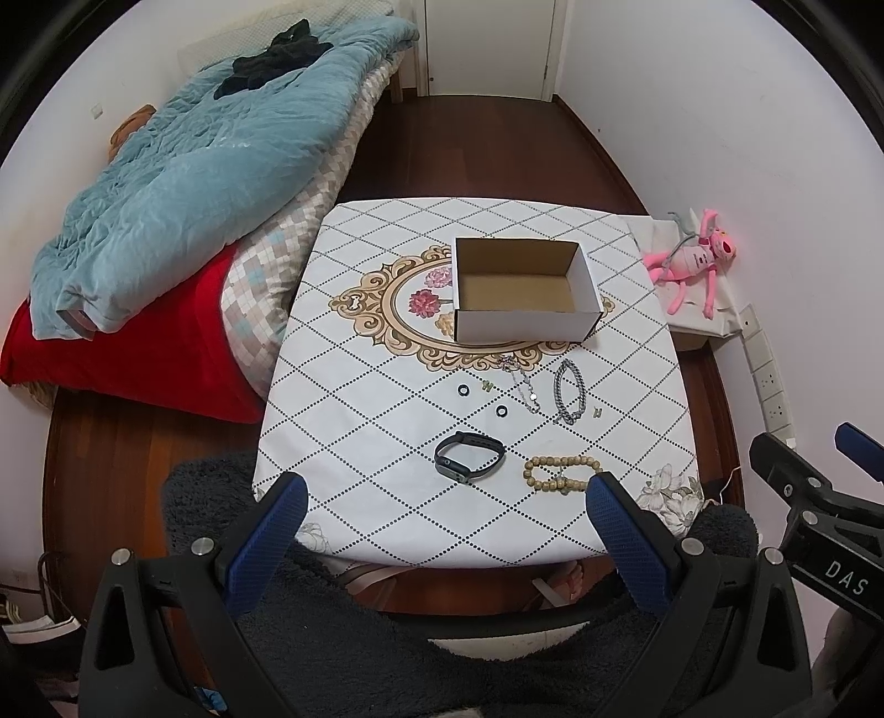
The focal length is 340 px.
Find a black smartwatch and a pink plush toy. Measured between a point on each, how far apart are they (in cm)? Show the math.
Black smartwatch: pixel (446, 467), depth ≈ 36.1 cm
Pink plush toy: pixel (716, 248), depth ≈ 66.8 cm
Difference in the image plane ≈ 88.1 cm
Depth difference = 66.8 - 36.1 = 30.7 cm
Total distance = √(difference in the image plane² + depth difference²) = √(88.1² + 30.7²) = 93.3 cm
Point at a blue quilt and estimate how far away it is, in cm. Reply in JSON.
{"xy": [210, 168], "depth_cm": 38.8}
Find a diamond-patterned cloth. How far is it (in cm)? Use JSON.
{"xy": [369, 372], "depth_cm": 41.8}
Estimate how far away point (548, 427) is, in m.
0.388
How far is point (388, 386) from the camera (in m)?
0.411
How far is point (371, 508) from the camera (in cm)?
35.1
